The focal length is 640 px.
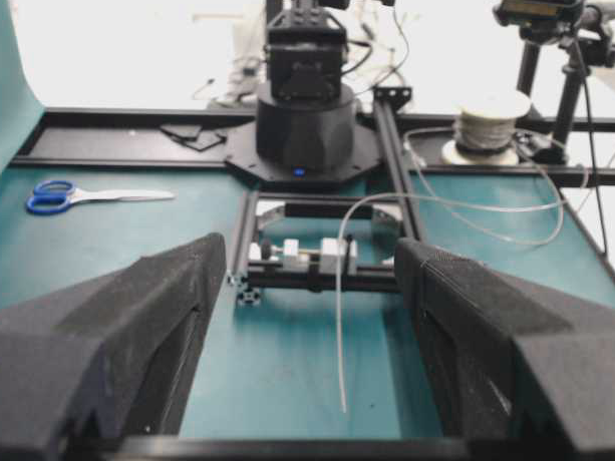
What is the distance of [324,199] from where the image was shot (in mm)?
701

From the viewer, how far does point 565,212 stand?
0.749m

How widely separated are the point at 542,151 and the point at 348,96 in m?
0.283

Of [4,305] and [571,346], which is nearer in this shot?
[571,346]

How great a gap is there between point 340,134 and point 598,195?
301 millimetres

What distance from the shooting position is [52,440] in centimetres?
8.4

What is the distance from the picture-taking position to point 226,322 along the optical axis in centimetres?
56.6

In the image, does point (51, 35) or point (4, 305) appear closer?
point (4, 305)

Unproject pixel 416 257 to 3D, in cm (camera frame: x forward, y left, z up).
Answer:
(14.7, -2.5, -0.6)

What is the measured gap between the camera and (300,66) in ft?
2.433

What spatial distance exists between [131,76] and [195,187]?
458 millimetres

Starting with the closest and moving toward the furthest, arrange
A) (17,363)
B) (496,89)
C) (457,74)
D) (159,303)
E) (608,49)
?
(17,363) → (159,303) → (608,49) → (496,89) → (457,74)

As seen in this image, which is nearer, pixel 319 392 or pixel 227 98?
pixel 319 392

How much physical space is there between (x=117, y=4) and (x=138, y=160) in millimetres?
916

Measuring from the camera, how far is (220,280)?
16.4 centimetres

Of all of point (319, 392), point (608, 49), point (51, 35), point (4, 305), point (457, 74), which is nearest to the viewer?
point (319, 392)

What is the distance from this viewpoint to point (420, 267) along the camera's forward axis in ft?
0.474

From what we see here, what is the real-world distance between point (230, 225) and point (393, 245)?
180mm

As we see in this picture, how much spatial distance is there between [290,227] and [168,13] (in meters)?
1.014

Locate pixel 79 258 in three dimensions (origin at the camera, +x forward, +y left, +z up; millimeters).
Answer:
(640, 230, -28)

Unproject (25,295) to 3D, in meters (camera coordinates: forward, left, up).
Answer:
(0.586, 0.261, -0.060)

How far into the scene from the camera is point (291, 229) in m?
0.693

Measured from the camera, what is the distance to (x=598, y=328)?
0.318 feet
